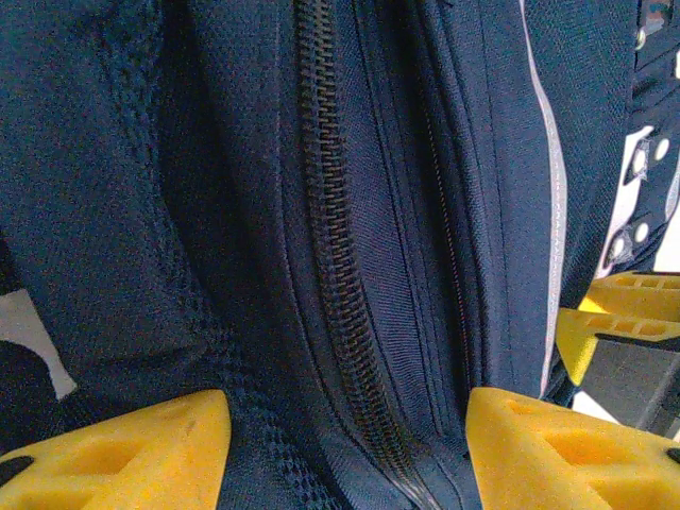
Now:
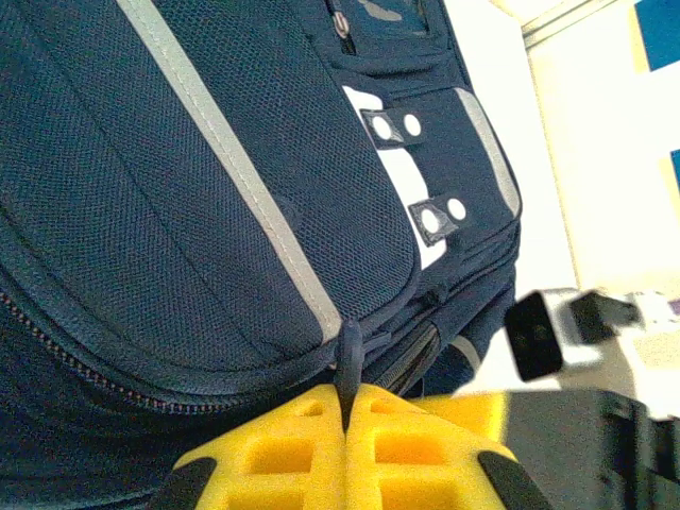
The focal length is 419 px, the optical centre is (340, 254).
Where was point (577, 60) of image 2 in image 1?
out of view
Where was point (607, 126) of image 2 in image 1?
out of view
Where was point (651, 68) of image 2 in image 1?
out of view
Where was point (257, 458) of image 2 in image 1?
on the gripper
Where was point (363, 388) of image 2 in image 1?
on the gripper
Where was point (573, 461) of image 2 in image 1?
out of view
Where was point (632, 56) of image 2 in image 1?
out of view
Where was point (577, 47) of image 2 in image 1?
out of view
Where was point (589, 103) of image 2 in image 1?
out of view
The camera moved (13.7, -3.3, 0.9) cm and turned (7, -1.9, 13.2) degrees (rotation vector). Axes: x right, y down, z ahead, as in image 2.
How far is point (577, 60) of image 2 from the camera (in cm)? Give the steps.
In image 1: out of view, so can't triangulate
Depth by eye ≈ 60.4 cm
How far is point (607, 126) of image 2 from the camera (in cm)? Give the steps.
In image 1: out of view, so can't triangulate
Depth by eye ≈ 58.4 cm
